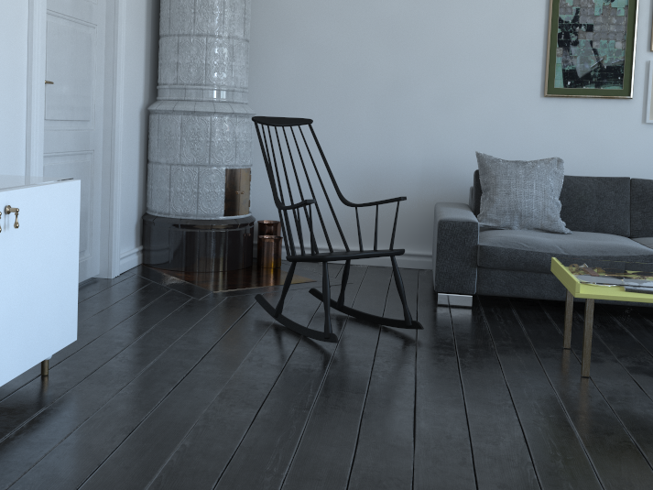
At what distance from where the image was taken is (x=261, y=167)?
5.70 metres

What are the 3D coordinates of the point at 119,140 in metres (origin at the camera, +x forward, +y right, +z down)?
(4.75, -1.24, -0.63)

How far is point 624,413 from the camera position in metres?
2.95

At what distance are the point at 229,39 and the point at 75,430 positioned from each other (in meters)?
3.18

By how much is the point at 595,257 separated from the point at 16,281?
9.89 feet

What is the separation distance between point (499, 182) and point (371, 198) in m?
1.04

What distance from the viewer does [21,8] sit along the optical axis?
3.51 meters

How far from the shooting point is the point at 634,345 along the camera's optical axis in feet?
12.8

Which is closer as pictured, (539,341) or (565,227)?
(539,341)

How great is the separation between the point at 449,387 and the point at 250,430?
878 mm

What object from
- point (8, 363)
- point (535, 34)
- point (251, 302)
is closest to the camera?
point (8, 363)

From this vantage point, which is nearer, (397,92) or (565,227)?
(565,227)

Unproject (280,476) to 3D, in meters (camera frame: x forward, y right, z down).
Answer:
(2.29, -0.13, 0.64)

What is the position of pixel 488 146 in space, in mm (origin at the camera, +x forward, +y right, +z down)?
(5492, 1098, -674)

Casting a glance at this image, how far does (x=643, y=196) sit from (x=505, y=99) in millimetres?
1077

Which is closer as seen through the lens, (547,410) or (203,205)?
(547,410)

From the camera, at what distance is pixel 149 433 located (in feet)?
8.31

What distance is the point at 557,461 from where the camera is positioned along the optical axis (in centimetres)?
251

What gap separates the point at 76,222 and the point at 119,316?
41.7 inches

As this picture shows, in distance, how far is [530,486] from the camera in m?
2.32

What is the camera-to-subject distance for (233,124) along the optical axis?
511 cm

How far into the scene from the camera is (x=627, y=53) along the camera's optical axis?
5.30 m

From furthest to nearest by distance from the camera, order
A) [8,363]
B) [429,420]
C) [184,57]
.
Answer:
1. [184,57]
2. [429,420]
3. [8,363]
